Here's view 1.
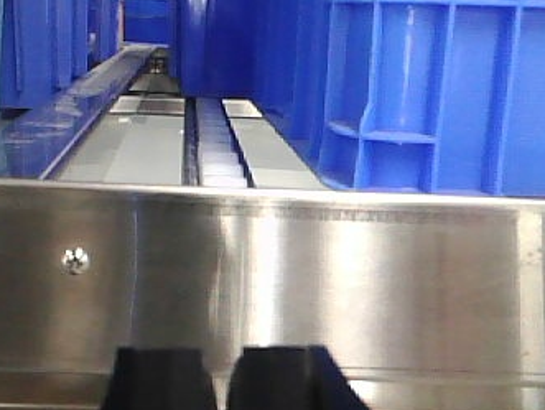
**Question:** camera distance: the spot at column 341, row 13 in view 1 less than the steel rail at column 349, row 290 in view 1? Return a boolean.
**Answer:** false

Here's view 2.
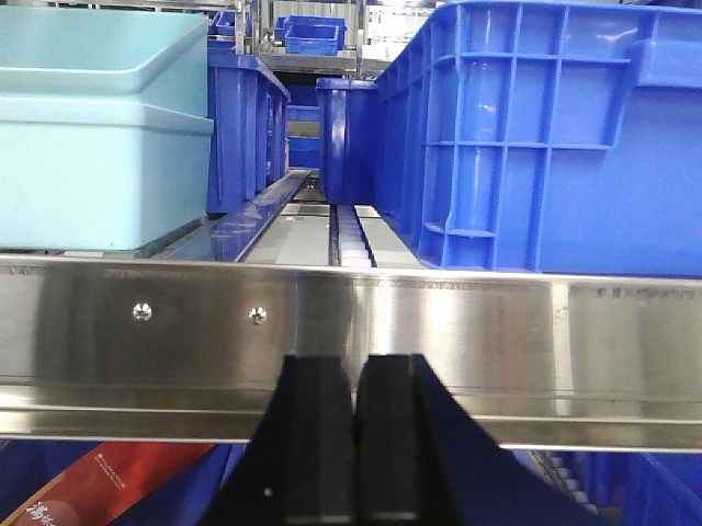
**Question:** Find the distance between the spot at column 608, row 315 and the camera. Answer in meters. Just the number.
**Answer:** 0.28

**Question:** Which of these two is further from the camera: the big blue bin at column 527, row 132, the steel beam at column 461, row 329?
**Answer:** big blue bin

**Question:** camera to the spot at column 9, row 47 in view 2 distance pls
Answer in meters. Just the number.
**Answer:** 0.53

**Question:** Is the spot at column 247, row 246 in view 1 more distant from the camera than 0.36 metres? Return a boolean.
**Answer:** false

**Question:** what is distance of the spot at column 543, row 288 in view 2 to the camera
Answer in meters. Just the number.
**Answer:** 0.27

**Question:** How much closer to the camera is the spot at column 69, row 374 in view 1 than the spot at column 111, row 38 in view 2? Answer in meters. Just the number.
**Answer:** 0.28

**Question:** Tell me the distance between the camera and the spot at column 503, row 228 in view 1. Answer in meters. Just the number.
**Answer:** 0.28

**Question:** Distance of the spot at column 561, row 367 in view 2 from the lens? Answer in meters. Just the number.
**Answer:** 0.28

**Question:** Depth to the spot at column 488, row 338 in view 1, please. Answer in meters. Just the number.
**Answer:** 0.28

